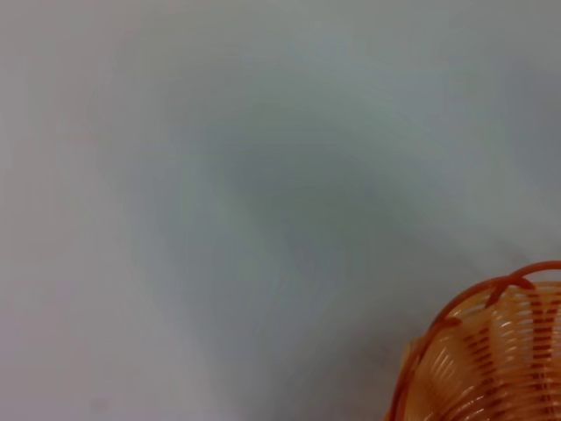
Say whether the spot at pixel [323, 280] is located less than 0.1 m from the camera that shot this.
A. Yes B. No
B
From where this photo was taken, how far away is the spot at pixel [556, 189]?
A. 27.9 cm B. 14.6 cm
A
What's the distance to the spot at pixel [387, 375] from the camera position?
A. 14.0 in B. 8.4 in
B
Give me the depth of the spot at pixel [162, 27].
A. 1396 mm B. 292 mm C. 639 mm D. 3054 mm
B
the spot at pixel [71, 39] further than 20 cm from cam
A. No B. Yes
B
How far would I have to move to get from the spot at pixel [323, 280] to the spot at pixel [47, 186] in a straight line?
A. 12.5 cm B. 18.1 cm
A
